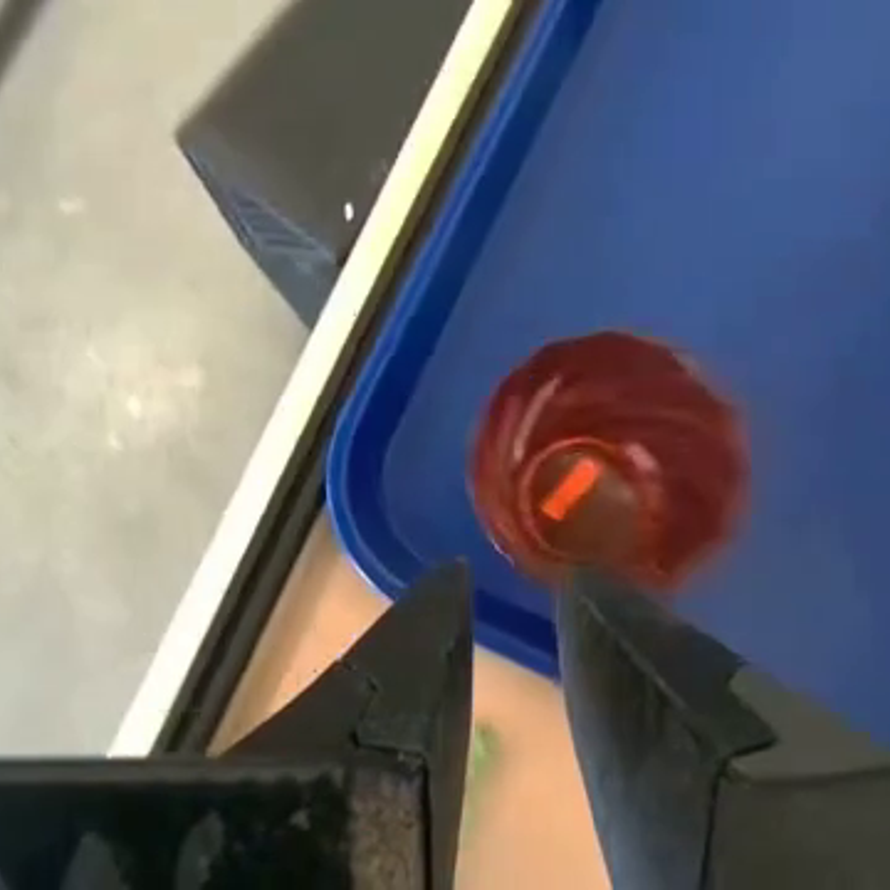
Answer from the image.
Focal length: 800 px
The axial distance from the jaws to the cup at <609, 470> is 15.1 centimeters.
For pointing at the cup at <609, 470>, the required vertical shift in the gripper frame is down.
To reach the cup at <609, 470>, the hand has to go right.
